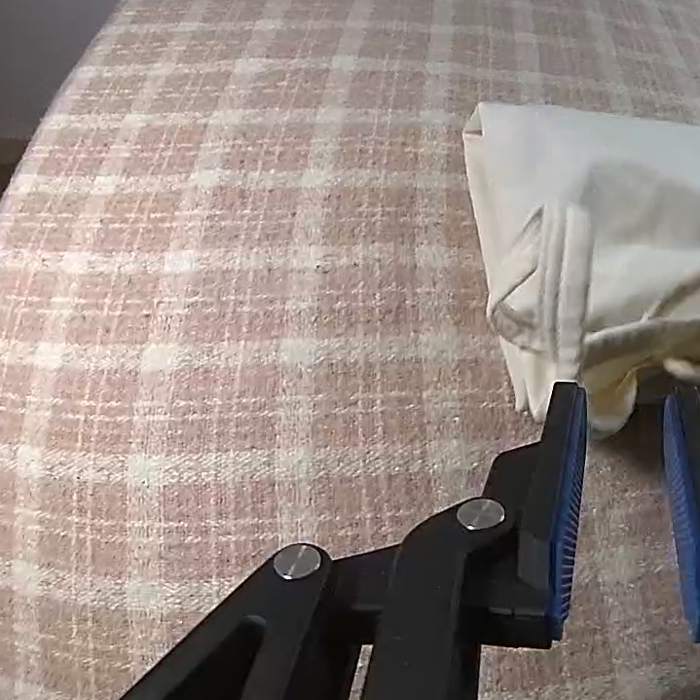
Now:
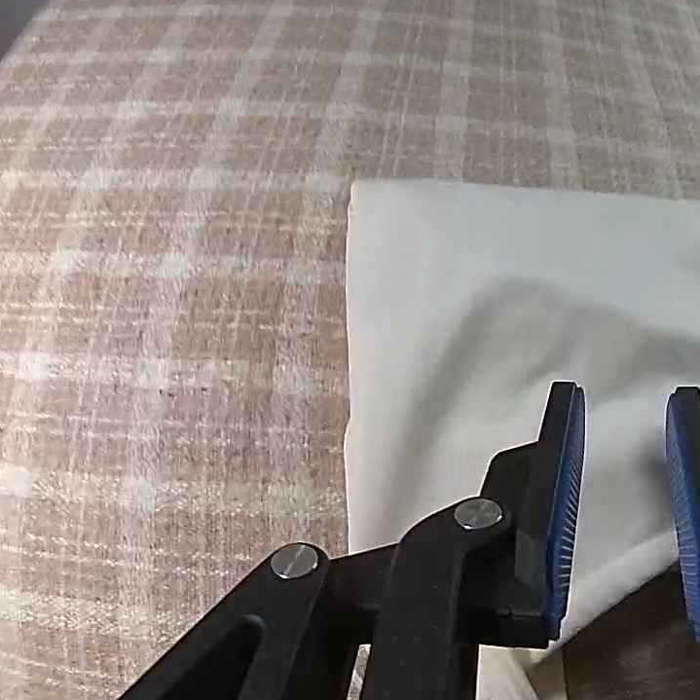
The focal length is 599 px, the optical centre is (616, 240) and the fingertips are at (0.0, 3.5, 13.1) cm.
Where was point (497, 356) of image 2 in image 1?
[605, 216]
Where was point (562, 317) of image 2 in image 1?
[653, 189]
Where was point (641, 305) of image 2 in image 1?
out of view
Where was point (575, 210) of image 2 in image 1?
[643, 128]
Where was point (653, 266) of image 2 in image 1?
out of view
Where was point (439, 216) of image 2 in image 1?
[547, 124]
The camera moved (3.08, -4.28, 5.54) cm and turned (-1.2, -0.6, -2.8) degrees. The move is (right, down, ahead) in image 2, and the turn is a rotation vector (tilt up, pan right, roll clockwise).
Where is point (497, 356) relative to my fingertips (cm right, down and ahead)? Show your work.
Same point in image 1: (605, 216)
Lens distortion: small
Without the rotation = (605, 216) rotated by (1.2, 0.6, 2.8) degrees = (613, 203)
Shift in y = 203 - 356 = -153 px
Pixels from centre = 203 - 240 = -37 px
Depth = (focal length * move down - pixels from centre * move ahead) / shift = (599 * (-4.28) - (-37) * 5.54) / (-153) = (-2563.72 - (-204.98)) / (-153) = -2358.74 / (-153) = 15.4 cm
Right of the camera = (x - centre x) * depth / focal length = (497 - 616) * 15.4 / 599 = -3.1 cm
Down from the camera = (y - centre y) * depth / focal length = (356 - 240) * 15.4 / 599 = 3.0 cm
Offset = (right, down, depth) - fingertips = (-3.1, 3.0, 15.4) - (0.0, 3.5, 13.1) = (-3.1, -0.5, 2.3) cm
Between the fingers? no
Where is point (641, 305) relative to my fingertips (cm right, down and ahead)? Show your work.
Same point in image 1: out of view, so can't triangulate
Depth ≈ 18.9 cm
Right of the camera = (x - centre x) * depth / focal length = (641 - 616) * 18.9 / 599 = 0.8 cm
Down from the camera = (y - centre y) * depth / focal length = (305 - 240) * 18.9 / 599 = 2.1 cm
Offset = (right, down, depth) - fingertips = (0.8, 2.1, 18.9) - (0.0, 3.5, 13.1) = (0.8, -1.4, 5.8) cm
Between the fingers? no
